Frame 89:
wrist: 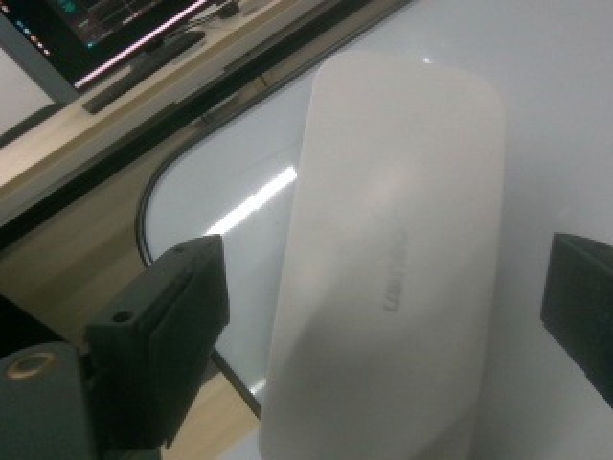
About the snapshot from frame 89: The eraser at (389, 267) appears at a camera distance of thirteen centimetres.
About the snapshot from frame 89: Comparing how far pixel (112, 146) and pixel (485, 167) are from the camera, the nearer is pixel (485, 167).
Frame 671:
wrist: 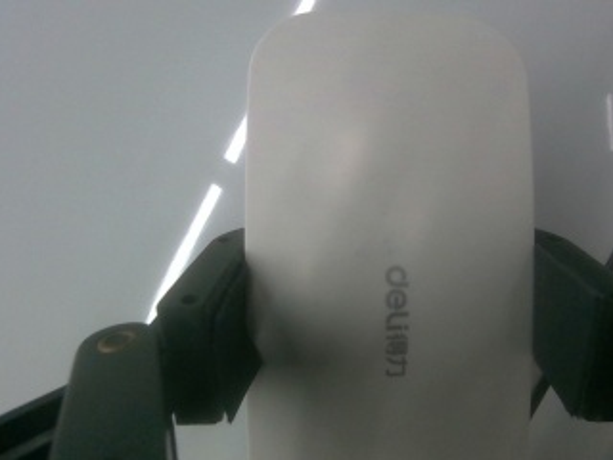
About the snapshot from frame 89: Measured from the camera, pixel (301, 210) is thirteen centimetres away.
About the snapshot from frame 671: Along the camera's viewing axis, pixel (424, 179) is eight centimetres out.
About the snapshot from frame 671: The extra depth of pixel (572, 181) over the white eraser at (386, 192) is three centimetres.
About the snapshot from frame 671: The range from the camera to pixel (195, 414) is seven centimetres.
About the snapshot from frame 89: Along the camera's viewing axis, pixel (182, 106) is one hundred centimetres out.
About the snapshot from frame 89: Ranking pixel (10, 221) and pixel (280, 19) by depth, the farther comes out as pixel (280, 19).
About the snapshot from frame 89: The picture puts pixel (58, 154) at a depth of one hundred fourteen centimetres.
